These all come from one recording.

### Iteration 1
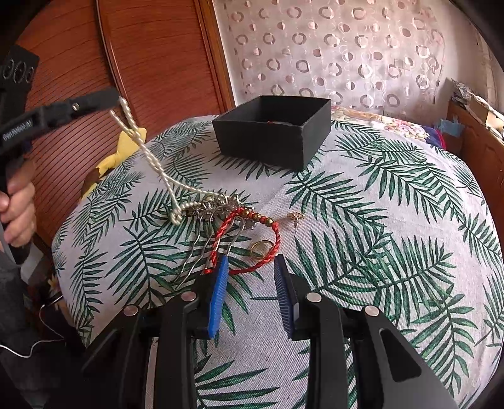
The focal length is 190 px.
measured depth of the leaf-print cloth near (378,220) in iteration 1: 150 mm

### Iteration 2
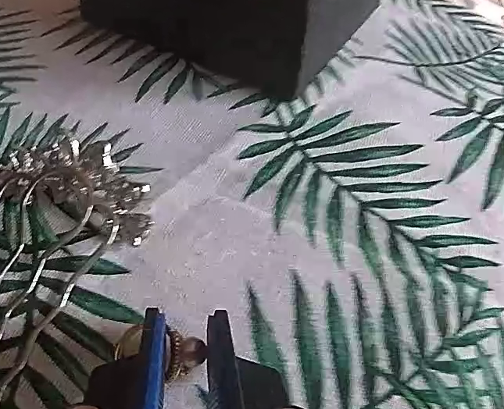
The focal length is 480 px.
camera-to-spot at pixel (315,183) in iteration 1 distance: 199 mm
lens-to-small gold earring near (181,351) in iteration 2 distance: 127 mm
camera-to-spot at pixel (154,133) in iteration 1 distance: 883 mm
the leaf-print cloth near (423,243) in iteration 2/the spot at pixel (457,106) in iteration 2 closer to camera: the leaf-print cloth near (423,243) in iteration 2
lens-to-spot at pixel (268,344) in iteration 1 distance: 103 mm
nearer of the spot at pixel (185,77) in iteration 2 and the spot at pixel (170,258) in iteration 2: the spot at pixel (170,258) in iteration 2
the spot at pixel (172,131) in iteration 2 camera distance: 186 mm
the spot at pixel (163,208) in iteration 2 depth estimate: 161 mm
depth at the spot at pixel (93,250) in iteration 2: 147 mm
